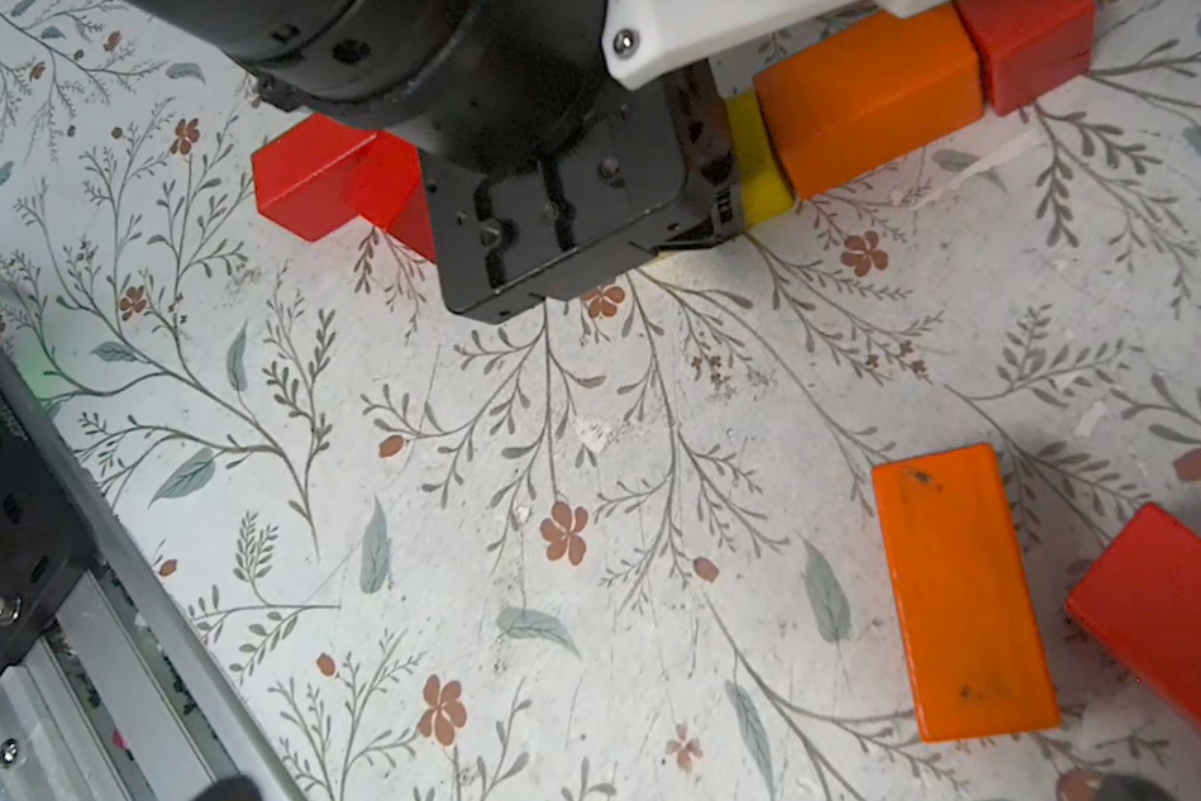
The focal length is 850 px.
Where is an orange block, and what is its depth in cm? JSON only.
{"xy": [976, 657], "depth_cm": 18.9}
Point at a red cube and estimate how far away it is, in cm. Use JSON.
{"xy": [1026, 14], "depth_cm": 23.1}
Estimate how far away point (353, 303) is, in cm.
32.8
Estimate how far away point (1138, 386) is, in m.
0.222
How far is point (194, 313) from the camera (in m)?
0.359
